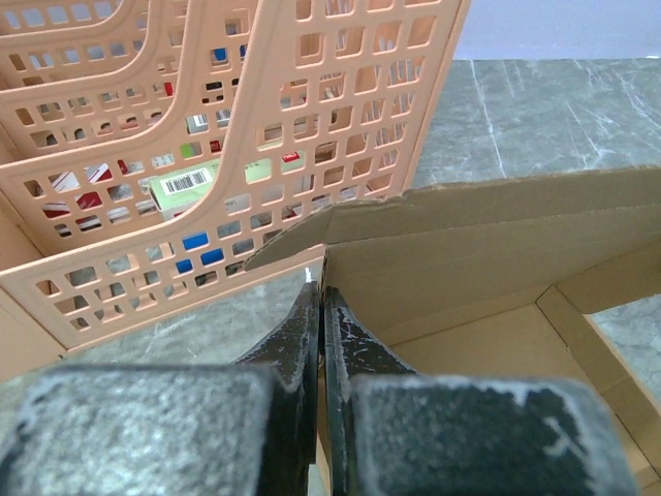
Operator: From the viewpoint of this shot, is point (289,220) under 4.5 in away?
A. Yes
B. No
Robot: B
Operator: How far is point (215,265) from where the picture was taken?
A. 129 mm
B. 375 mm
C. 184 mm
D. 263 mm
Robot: D
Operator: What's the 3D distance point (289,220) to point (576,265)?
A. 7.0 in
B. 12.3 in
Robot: A
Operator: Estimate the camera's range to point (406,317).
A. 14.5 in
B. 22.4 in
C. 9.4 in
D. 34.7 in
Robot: C
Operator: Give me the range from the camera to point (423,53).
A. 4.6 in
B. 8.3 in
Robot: B
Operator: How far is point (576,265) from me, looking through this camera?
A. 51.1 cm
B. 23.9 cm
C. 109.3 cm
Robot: B
